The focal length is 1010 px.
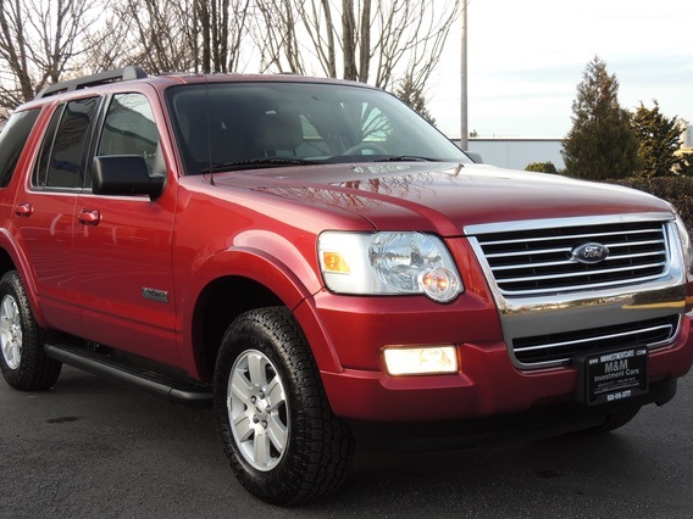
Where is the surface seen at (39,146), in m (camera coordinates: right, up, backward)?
(-1.90, 0.70, -6.25)

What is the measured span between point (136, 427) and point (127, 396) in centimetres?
85

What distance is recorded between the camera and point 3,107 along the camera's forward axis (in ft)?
52.9

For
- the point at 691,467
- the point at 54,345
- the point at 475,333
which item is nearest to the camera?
the point at 475,333

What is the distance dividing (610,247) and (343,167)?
137 centimetres

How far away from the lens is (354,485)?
14.3 feet

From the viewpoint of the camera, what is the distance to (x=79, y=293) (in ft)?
17.9

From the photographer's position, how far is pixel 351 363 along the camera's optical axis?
3.61 meters

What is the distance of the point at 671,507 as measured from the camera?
3991mm

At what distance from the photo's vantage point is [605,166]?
28098 mm

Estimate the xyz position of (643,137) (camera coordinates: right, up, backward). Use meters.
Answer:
(12.18, 5.03, -41.34)

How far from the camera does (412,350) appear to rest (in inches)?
140

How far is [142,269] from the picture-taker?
15.8 feet

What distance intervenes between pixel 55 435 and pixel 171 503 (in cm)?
146

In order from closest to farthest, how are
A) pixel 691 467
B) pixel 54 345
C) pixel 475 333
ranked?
1. pixel 475 333
2. pixel 691 467
3. pixel 54 345

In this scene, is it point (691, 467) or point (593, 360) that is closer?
point (593, 360)

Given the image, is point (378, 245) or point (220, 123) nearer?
point (378, 245)

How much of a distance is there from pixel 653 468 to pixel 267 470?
1.76 meters

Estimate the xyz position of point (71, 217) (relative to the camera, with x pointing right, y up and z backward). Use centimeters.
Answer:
(-150, 23, -550)

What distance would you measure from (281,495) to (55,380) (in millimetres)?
3039

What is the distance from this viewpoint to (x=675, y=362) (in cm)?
414

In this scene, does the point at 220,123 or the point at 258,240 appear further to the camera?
the point at 220,123

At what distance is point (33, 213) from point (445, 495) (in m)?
3.15
